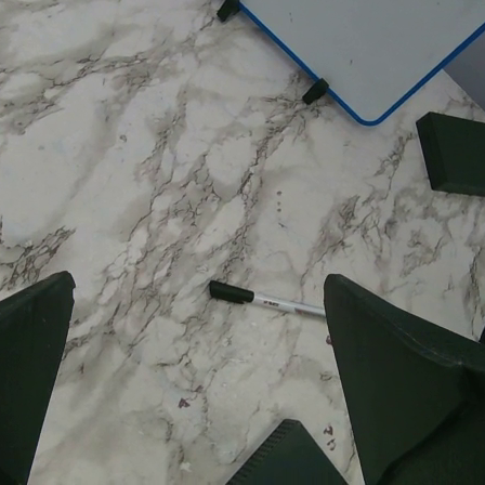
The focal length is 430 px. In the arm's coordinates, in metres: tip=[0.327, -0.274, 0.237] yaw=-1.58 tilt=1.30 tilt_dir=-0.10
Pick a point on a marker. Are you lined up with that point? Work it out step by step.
Marker: pixel (233, 295)
Going straight down, the gripper lands at: (122, 358)
Offset right in the image ≈ 0.091 m
Offset up in the image ≈ 0.057 m
Image right, in the arm's axes = (cos(yaw), sin(yaw)) = (cos(-1.58), sin(-1.58)) = (-0.009, -1.000)
Image up, in the arm's axes = (-sin(yaw), cos(yaw)) = (1.000, -0.009)
Move = offset right · image right + offset up · image up = 0.091 · (-0.009, -1.000) + 0.057 · (1.000, -0.009) = (0.056, -0.092) m
New position = tip + move = (0.327, -0.274) + (0.056, -0.092) = (0.383, -0.366) m
Length of the move = √(0.056² + (-0.092)²) = 0.108 m
Lined up (within 0.02 m)? 0.108 ≥ 0.02, so no
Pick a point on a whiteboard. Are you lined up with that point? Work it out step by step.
Whiteboard: pixel (372, 29)
Going straight down, the gripper lands at: (122, 358)
Offset right in the image ≈ 0.213 m
Offset up in the image ≈ 0.322 m
Image right, in the arm's axes = (cos(yaw), sin(yaw)) = (cos(-1.58), sin(-1.58)) = (-0.009, -1.000)
Image up, in the arm's axes = (-sin(yaw), cos(yaw)) = (1.000, -0.009)
Move = offset right · image right + offset up · image up = 0.213 · (-0.009, -1.000) + 0.322 · (1.000, -0.009) = (0.320, -0.216) m
New position = tip + move = (0.327, -0.274) + (0.320, -0.216) = (0.647, -0.490) m
Length of the move = √(0.320² + (-0.216)²) = 0.386 m
Lined up (within 0.02 m)? 0.386 ≥ 0.02, so no
